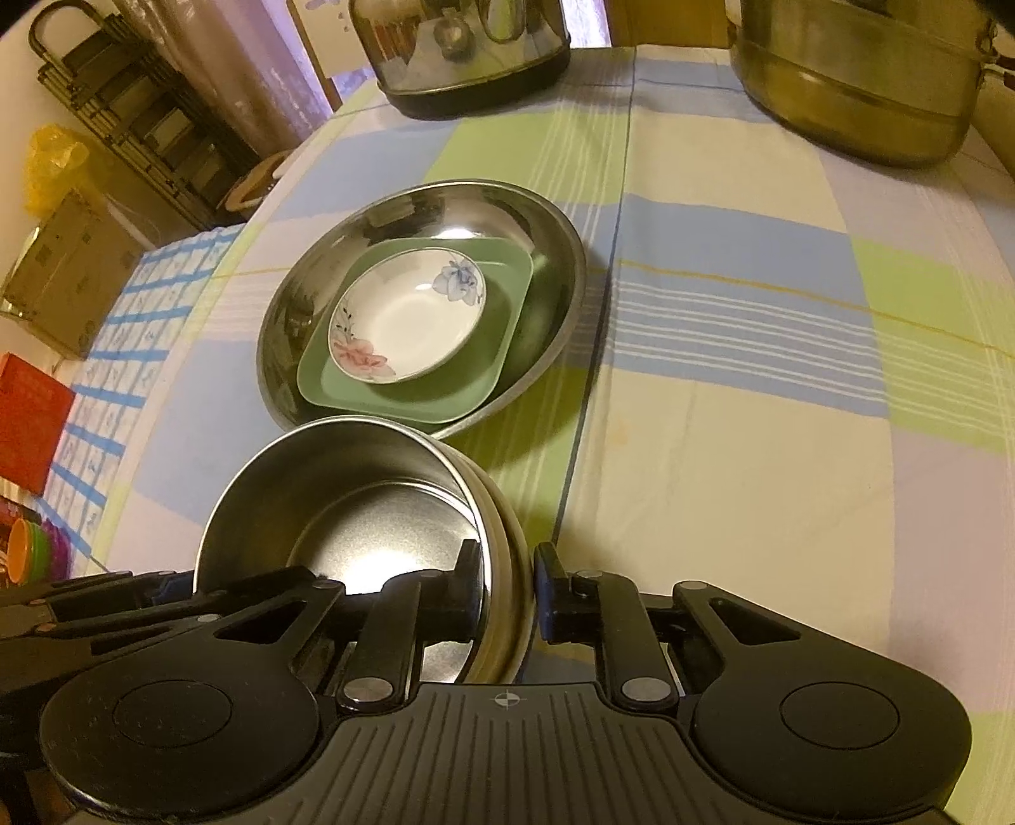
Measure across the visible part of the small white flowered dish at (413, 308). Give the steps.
Real span ≈ 10.4 cm
Edges: (338, 368), (474, 262)
Apparent span = √((474 - 338)² + (368 - 262)²) = 172 px
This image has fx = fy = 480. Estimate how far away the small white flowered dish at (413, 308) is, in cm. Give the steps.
Distance = focal length · real span / apparent span = 480 · 10.4 / 172 = 29.0 cm
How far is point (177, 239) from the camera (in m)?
1.495
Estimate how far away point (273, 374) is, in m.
0.272
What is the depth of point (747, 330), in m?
0.238
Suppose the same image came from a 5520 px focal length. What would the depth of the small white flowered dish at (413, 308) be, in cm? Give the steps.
Distance = focal length · real span / apparent span = 5520 · 10.4 / 172 = 333.8 cm
